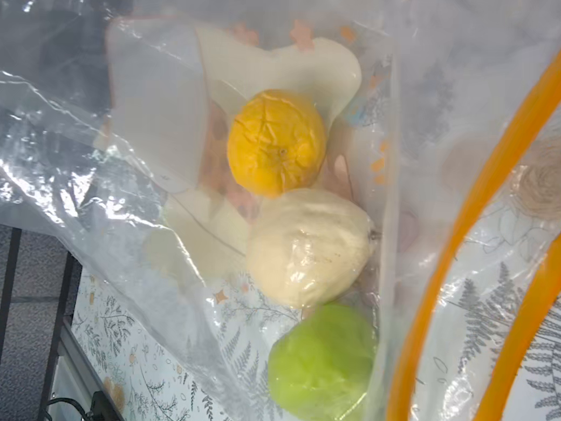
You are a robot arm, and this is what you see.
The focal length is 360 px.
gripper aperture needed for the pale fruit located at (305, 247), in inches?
Roughly 3 in.
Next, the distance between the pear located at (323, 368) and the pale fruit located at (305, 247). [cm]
Roughly 6 cm.
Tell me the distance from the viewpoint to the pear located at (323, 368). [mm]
Roughly 199 mm.
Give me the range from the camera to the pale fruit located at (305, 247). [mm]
Roughly 209 mm.
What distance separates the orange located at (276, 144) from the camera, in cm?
Roughly 22 cm.
